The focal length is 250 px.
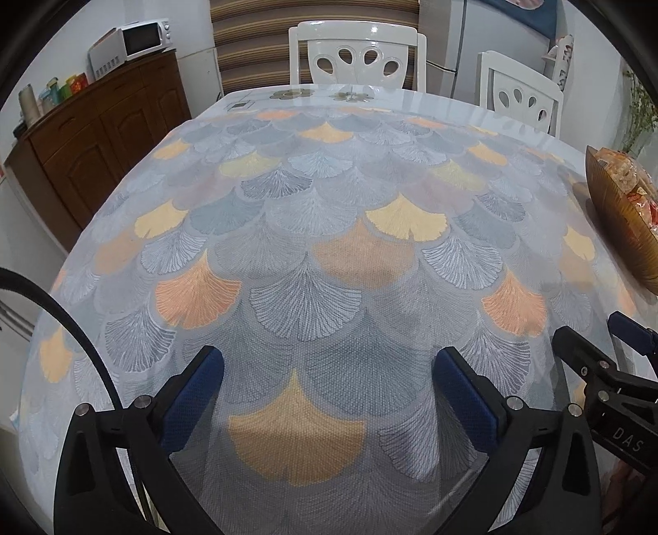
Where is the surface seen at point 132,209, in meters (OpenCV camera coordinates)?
(-0.180, -0.061, 0.178)

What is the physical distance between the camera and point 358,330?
0.115 m

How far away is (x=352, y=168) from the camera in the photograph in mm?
194

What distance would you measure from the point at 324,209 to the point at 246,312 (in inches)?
3.34

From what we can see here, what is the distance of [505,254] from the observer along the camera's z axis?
14.3 cm

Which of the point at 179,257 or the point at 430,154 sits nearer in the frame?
the point at 179,257

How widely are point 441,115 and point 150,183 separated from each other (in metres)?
0.420

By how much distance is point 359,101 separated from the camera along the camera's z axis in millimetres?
345

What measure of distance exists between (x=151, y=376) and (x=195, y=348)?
0.101ft

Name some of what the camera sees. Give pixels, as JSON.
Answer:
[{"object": "wooden cabinet", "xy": [90, 136]}, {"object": "microwave", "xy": [131, 41]}]

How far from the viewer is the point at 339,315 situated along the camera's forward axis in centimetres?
12.0

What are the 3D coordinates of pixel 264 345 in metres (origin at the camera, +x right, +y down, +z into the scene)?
(-0.029, 0.032, 0.111)

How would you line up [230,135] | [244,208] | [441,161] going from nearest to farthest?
[244,208]
[441,161]
[230,135]

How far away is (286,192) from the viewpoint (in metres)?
0.175

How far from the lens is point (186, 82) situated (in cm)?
110.1

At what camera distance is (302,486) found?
2.93 inches

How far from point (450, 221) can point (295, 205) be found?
108 mm

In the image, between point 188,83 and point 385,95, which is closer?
point 385,95
